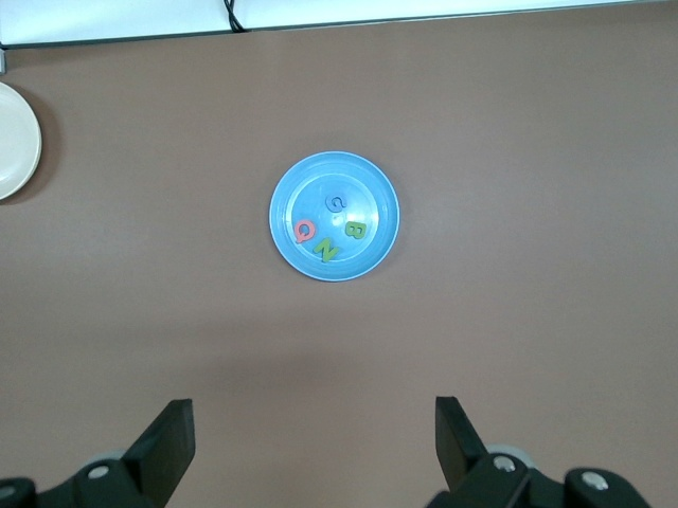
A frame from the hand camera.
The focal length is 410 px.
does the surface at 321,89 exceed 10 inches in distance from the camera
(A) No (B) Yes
B

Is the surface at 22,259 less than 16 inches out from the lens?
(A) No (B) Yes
A

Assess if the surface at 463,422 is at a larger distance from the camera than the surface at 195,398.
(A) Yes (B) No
B

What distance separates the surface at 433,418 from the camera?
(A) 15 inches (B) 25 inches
B

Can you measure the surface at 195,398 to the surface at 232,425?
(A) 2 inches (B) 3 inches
B

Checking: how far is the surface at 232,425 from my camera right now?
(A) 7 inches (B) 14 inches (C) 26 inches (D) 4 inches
C

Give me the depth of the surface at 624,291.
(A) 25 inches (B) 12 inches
A

